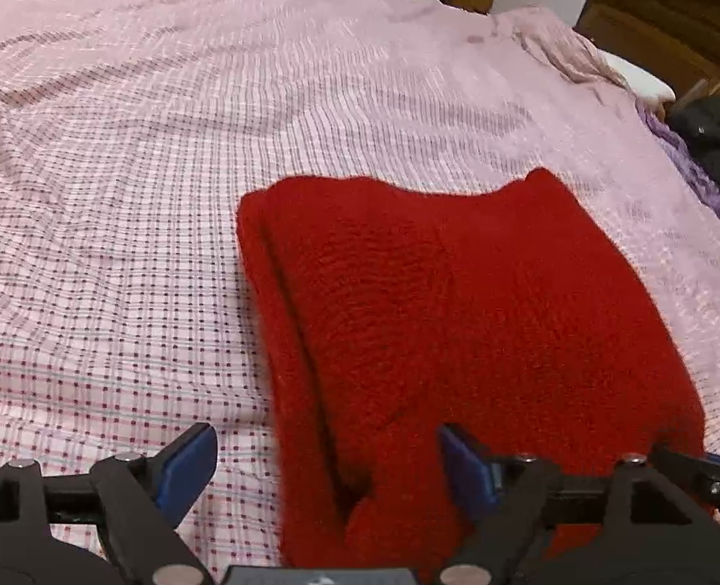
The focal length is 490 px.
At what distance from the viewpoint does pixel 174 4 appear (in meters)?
0.672

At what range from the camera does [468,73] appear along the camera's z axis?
715 millimetres

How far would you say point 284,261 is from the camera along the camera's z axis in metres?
0.204

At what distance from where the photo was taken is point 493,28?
1.365 m

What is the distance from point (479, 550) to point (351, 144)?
0.391 m

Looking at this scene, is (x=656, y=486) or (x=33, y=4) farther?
(x=33, y=4)

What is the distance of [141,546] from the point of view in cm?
6.2

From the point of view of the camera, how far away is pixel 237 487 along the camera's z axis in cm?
17.7

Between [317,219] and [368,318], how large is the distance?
5.4cm

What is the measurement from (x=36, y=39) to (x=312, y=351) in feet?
1.889

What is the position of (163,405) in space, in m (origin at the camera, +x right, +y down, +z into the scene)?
(-0.082, 0.047, 0.189)

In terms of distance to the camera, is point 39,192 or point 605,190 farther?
point 605,190

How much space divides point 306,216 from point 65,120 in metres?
0.275

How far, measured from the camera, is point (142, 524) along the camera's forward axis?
0.069 metres

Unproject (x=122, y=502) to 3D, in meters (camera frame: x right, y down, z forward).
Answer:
(-0.043, 0.038, 0.075)

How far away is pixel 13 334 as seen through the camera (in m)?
0.185

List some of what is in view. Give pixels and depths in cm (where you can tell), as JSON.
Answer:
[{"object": "red knit sweater", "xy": [461, 328]}, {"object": "headboard", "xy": [715, 36]}, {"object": "pink checked sheet", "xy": [51, 224], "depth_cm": 25.3}]

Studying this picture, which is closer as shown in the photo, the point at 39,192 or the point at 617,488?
the point at 617,488
